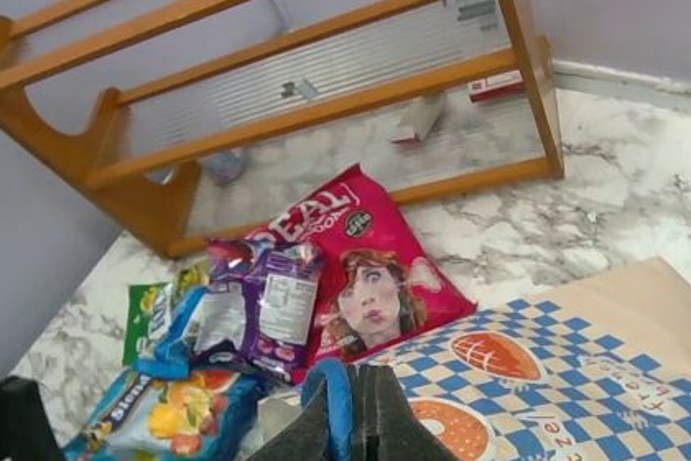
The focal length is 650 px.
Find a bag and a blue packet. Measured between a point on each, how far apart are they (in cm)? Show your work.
Bag: at (384, 292), depth ≈ 57.9 cm
Blue packet: at (158, 432), depth ≈ 60.6 cm
Offset in the image plane ≈ 24.9 cm
Depth offset = 60.6 − 57.9 = 2.7 cm
Straight-line distance = √(offset in the image plane² + depth offset²) = √(24.9² + 2.7²) = 25.0 cm
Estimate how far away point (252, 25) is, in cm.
97.2
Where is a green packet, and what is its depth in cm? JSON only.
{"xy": [150, 300], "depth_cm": 73.5}
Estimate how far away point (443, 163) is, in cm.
71.5
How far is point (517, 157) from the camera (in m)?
0.679
